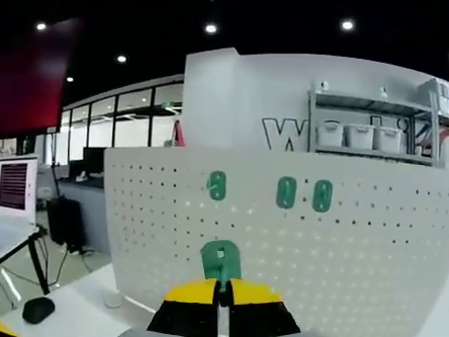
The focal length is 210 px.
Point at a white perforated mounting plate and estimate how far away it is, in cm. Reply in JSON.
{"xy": [301, 244], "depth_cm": 28.7}
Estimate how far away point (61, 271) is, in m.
1.521
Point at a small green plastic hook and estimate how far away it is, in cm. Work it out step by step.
Pixel: (220, 262)
Edge pixels: (203, 267), (240, 262)
Span in the image = sqrt((240 - 203)^2 + (267 - 262)^2) = 37 px
True span: about 2.4 cm
Depth = focal length * true span / span in the image = 210 * 2.4 / 37 = 13.6 cm
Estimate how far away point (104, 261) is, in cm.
188.0
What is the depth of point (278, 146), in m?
2.607
